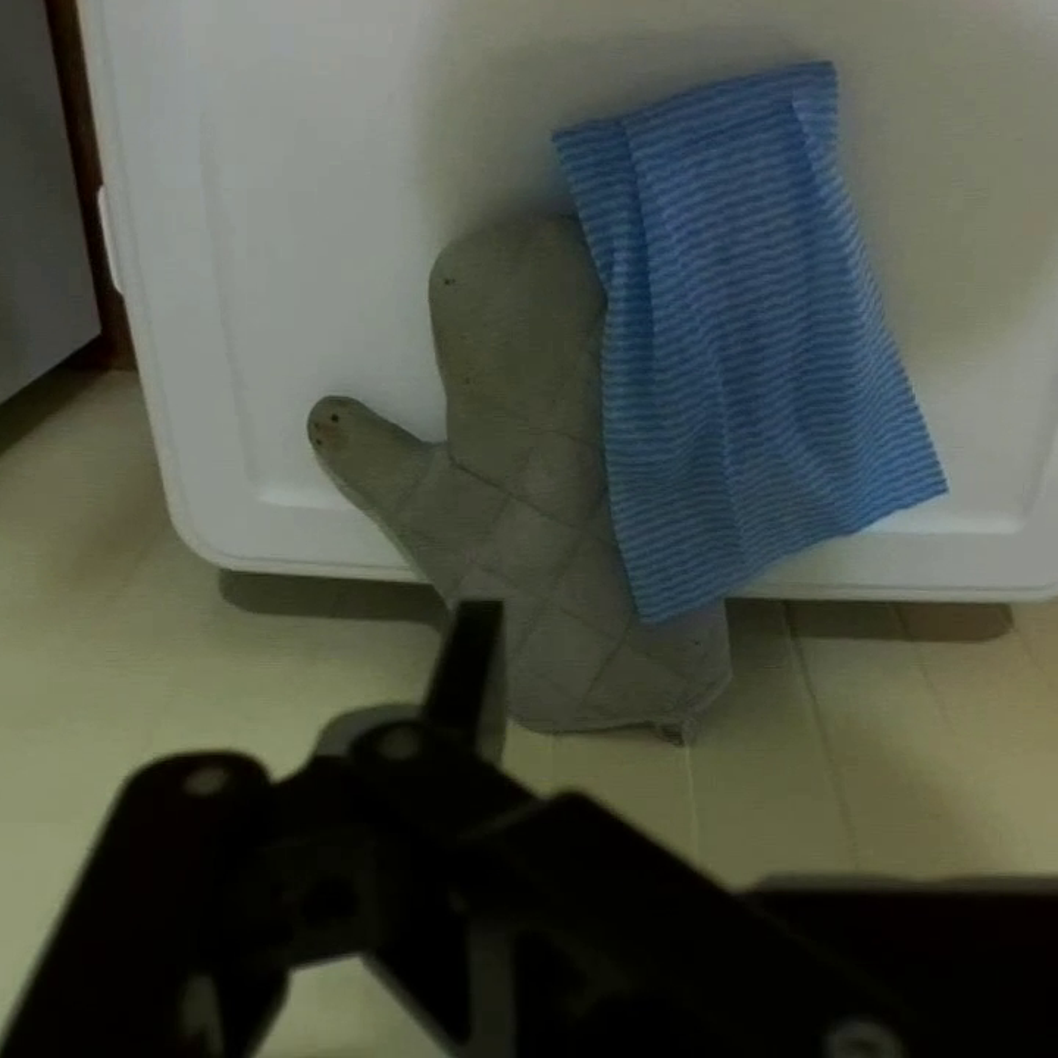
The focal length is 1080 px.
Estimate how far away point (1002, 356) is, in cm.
59.4
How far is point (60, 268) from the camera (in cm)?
108.4
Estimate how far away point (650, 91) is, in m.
0.540
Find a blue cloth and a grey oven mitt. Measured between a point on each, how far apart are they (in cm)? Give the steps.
Blue cloth: pixel (751, 337), depth ≈ 56.3 cm
Grey oven mitt: pixel (517, 487), depth ≈ 59.1 cm
Gap across the image ≈ 14.6 cm
Depth gap = 59.1 - 56.3 = 2.8 cm
Distance = sqrt(gap across the image^2 + depth gap^2) = sqrt(14.6^2 + 2.8^2) = 14.9 cm
